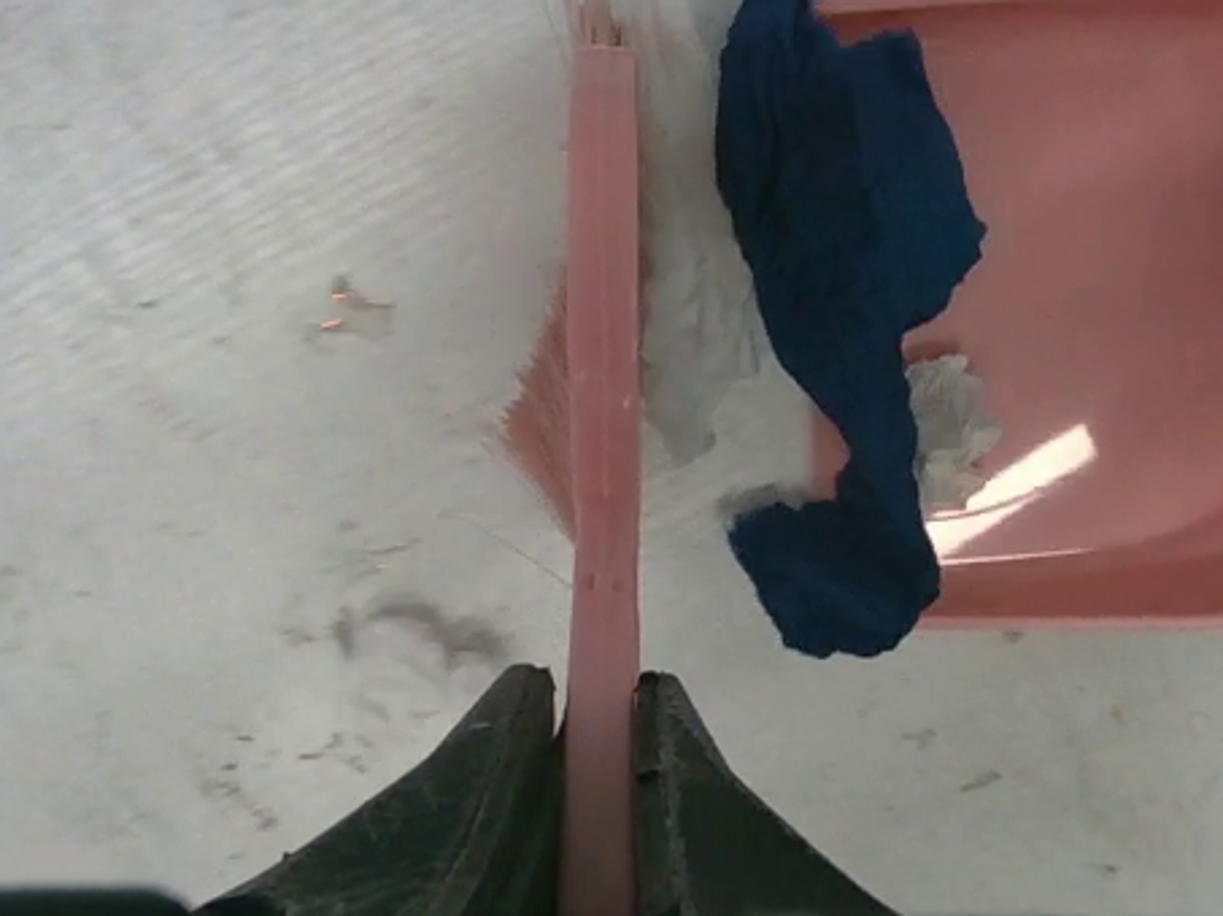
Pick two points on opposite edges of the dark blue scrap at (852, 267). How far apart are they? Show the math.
Actual size ~ 13.4 cm
Edge pixels: (844, 47), (867, 654)
Size in the image = sqrt((867 - 844)**2 + (654 - 47)**2) = 607 px
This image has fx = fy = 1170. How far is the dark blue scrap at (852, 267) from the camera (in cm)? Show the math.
Distance = focal length * actual size / size in the image = 1170 * 13.4 / 607 = 25.8 cm
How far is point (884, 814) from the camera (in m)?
0.328
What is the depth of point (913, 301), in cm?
25.4
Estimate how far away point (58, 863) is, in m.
0.306
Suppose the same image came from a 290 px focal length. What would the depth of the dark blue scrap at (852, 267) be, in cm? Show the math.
Distance = focal length * actual size / size in the image = 290 * 13.4 / 607 = 6.4 cm
